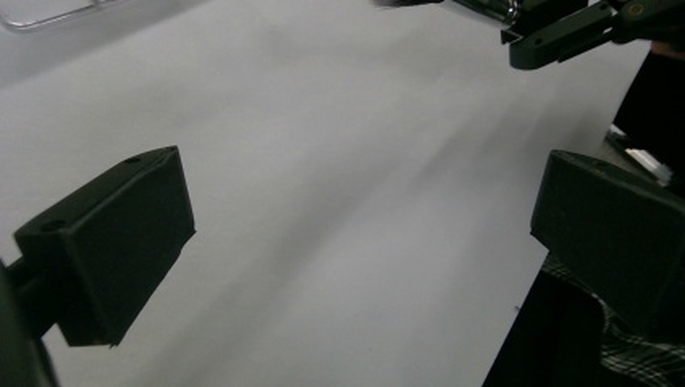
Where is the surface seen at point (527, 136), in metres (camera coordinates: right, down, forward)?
(0.143, -0.045, 0.271)

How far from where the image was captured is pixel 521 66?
177 millimetres

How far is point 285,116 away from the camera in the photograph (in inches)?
8.04

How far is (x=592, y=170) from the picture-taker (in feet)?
0.236

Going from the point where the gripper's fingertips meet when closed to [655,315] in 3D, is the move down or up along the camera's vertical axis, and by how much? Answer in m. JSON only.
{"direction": "down", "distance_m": 0.026}

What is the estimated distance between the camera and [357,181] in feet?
0.663

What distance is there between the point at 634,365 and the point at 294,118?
25.8cm

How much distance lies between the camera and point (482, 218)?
221 mm

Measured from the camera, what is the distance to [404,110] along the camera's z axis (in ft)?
0.780

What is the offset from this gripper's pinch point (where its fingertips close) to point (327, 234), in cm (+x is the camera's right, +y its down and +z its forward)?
(-1.3, 2.6, 7.4)

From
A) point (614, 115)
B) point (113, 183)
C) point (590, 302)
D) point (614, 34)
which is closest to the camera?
point (113, 183)

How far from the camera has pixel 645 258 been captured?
62 millimetres

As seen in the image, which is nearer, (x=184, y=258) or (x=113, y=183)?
(x=113, y=183)

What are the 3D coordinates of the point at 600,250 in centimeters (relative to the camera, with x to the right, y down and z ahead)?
(5.2, 1.2, 7.0)

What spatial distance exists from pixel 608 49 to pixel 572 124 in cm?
16.6

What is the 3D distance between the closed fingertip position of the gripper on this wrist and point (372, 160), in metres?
0.106

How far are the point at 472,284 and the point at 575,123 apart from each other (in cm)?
20.0

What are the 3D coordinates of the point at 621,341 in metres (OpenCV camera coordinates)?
(0.183, 0.097, 0.228)

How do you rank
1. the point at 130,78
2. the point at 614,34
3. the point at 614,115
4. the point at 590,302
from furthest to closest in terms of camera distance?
1. the point at 614,115
2. the point at 590,302
3. the point at 130,78
4. the point at 614,34

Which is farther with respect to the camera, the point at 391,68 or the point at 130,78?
the point at 391,68

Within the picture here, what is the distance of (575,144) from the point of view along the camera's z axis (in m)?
0.288

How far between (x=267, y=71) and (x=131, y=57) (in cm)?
7.3

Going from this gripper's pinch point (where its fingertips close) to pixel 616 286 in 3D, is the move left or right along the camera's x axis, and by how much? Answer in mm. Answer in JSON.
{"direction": "right", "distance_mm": 48}

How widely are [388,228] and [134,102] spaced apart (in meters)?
0.149

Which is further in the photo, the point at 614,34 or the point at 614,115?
the point at 614,115

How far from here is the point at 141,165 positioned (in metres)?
0.073

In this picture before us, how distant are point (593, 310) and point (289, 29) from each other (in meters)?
0.283
